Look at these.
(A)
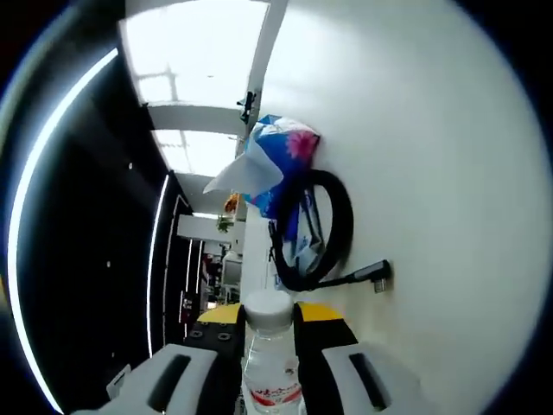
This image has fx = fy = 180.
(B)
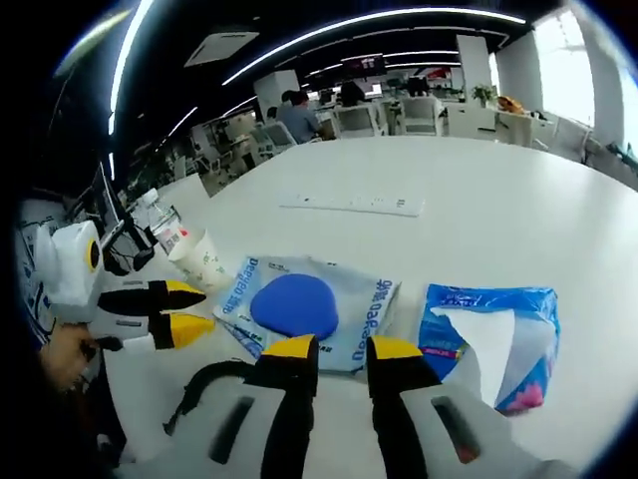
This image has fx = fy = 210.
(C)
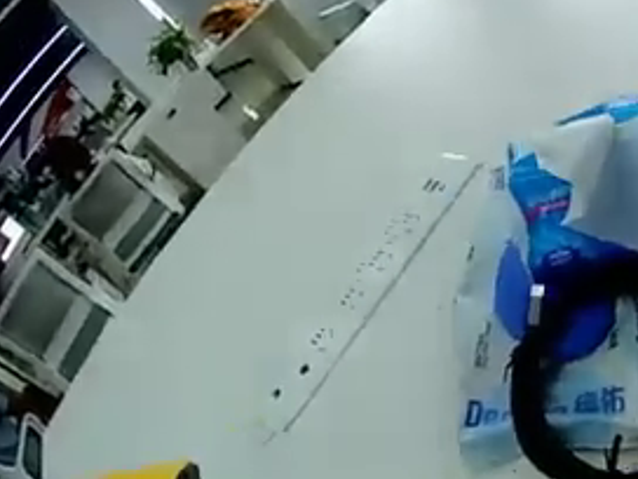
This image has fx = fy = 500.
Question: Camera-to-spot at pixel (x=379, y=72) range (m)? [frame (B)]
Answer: About 2.740 metres

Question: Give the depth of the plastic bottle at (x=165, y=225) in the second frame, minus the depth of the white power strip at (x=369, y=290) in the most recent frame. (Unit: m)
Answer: -0.169 metres

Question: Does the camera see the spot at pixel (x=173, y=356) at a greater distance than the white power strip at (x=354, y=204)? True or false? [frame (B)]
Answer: False

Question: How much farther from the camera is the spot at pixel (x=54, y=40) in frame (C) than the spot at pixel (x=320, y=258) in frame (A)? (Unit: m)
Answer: 4.731 metres

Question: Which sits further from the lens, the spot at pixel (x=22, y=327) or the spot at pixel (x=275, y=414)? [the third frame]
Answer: The spot at pixel (x=22, y=327)

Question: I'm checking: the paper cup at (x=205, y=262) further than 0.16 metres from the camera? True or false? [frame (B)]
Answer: True

